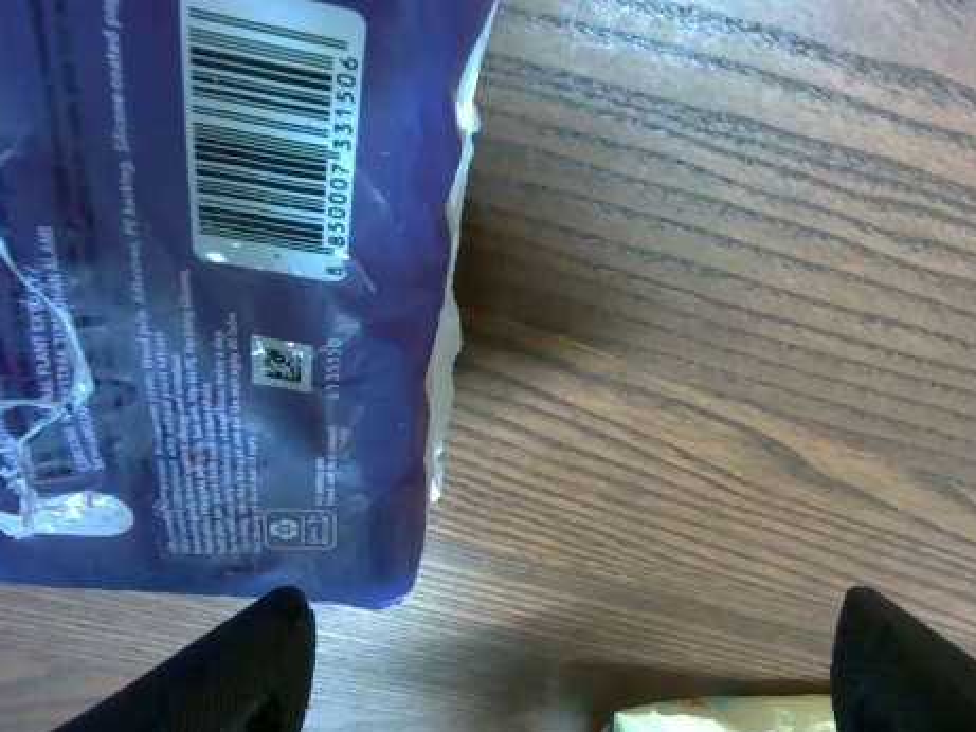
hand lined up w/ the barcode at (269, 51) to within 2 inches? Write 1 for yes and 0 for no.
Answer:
0
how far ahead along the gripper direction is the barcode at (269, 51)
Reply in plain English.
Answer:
The gripper's remaining advance to be level with the barcode at (269, 51) is 0.4 inches.
